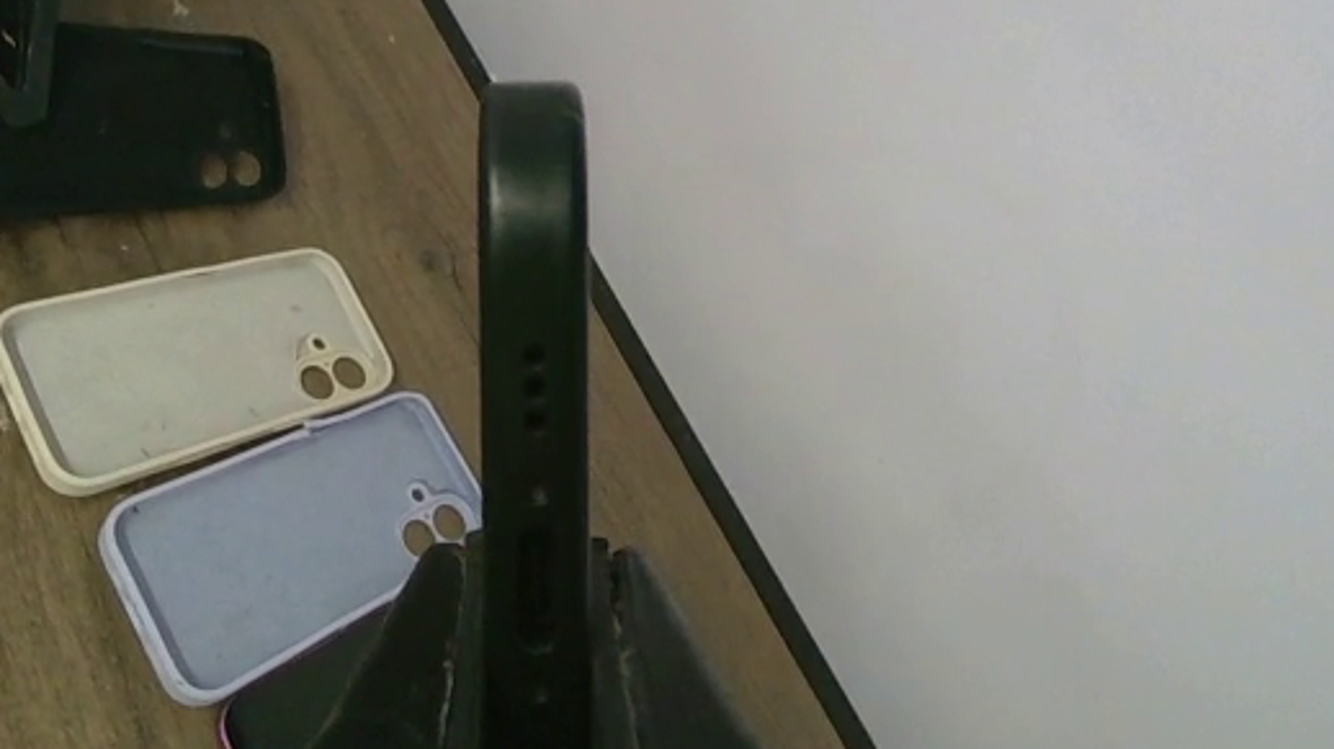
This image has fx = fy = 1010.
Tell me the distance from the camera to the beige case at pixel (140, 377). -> 38.3 cm
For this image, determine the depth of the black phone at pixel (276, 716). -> 34.4 cm
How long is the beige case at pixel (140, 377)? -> 15.4 cm
